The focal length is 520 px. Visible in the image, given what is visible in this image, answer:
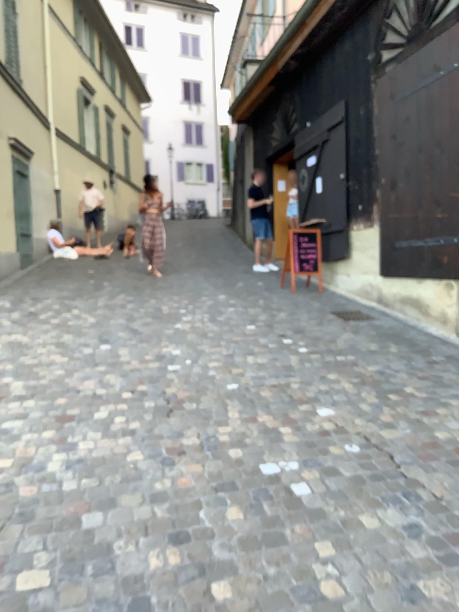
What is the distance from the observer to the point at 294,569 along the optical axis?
73.9 inches

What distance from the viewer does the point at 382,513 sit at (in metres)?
2.20

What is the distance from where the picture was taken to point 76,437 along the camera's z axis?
2873 millimetres

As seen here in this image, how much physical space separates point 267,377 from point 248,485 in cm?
151

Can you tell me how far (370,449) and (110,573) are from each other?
1.50m

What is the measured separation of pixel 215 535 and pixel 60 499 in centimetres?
73

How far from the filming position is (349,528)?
210 centimetres

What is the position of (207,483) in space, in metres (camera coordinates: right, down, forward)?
(-0.10, 0.86, 2.43)

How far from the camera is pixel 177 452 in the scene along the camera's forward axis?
2723mm

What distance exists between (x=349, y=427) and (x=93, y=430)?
1.48m

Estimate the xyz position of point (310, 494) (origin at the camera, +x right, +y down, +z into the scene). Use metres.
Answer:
(0.37, 0.88, 2.34)

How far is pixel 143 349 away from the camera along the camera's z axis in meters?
4.58

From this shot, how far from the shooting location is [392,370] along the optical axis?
159 inches

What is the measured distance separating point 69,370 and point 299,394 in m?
1.77

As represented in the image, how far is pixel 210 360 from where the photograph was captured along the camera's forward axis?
427 cm

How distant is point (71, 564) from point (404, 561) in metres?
1.22

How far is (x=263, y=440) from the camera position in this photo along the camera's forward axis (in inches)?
113

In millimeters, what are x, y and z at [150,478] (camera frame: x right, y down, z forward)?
(-371, 851, 2463)
